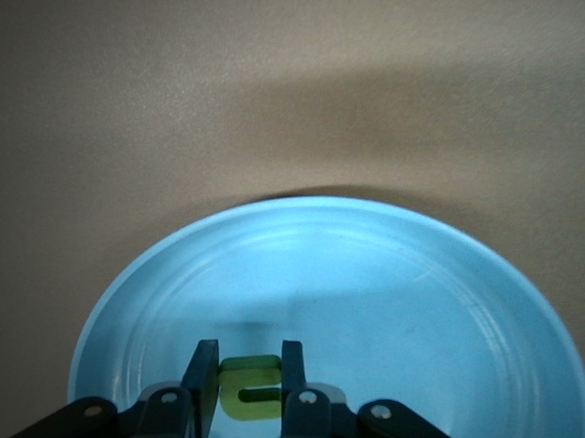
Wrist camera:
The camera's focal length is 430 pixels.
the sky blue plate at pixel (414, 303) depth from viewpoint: 17 cm.
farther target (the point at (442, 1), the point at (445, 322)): The point at (445, 322).
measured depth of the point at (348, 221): 15 cm.
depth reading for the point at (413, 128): 16 cm.
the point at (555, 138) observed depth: 16 cm.
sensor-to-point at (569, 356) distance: 15 cm.
